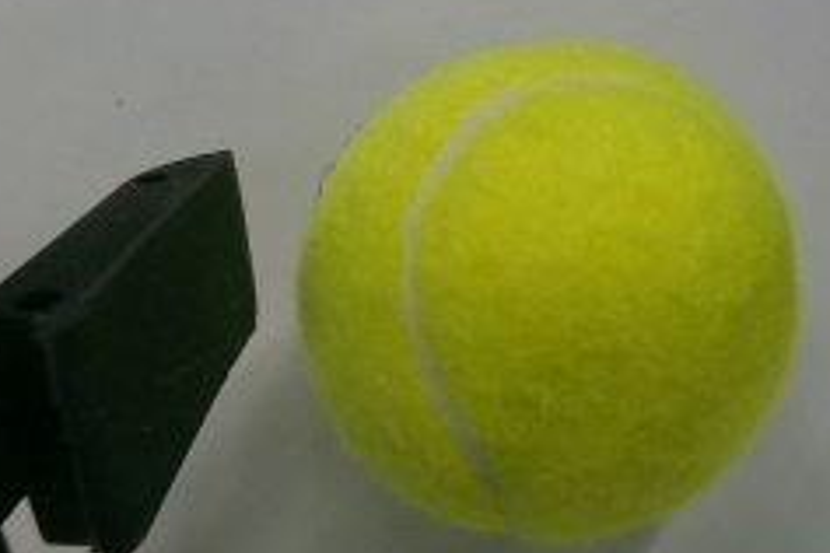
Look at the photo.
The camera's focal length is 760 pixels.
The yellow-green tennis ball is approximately 57 mm in width.
